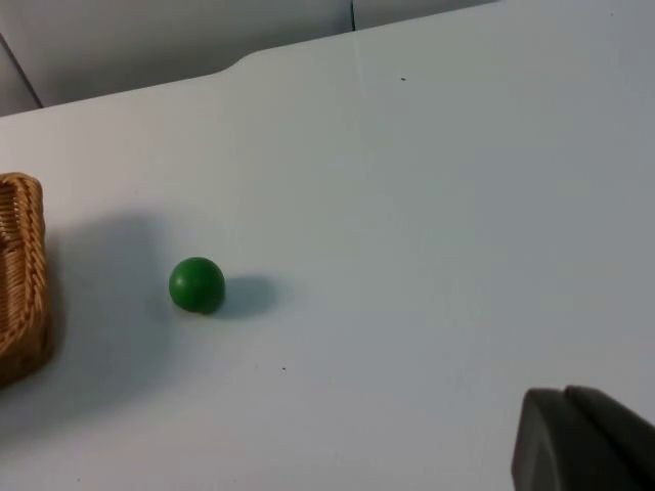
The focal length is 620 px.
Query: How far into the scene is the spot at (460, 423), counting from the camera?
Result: 40.8 cm
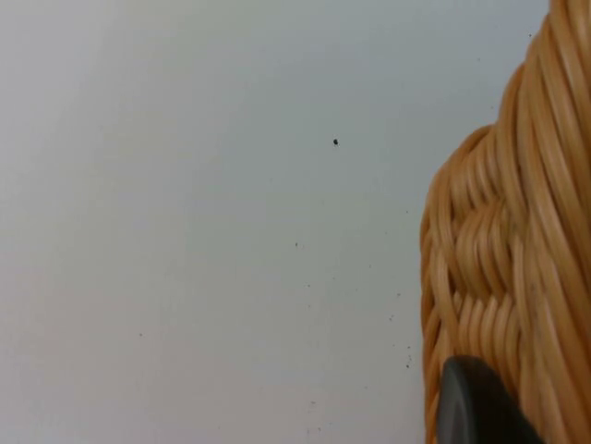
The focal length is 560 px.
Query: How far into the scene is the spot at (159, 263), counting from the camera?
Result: 21.9 cm
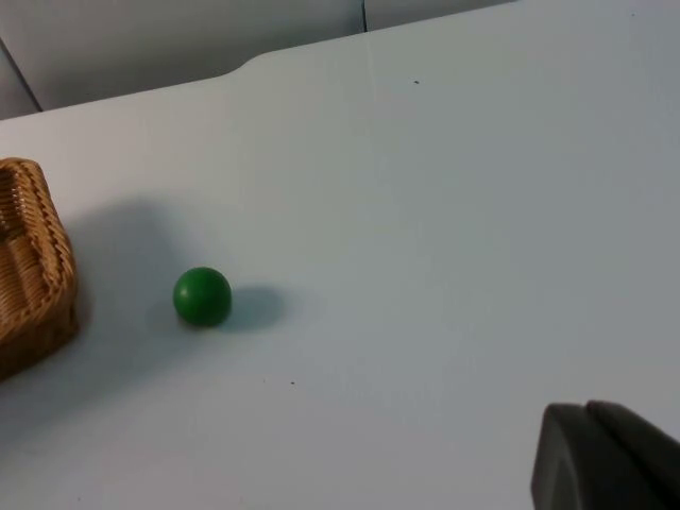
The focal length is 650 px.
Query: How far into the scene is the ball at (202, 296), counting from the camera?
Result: 47.4 cm
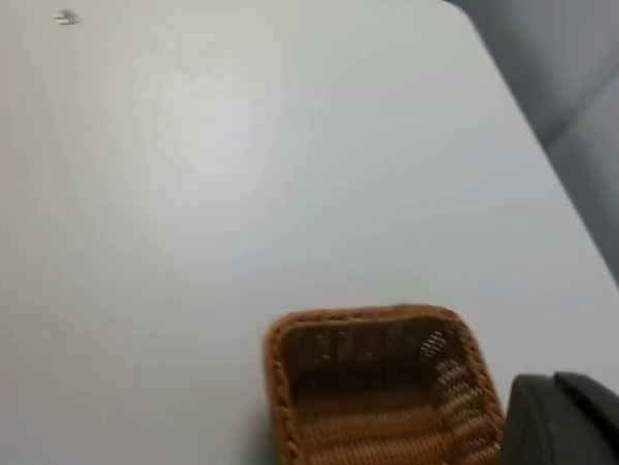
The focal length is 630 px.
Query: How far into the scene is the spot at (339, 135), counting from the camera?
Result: 69.2 cm
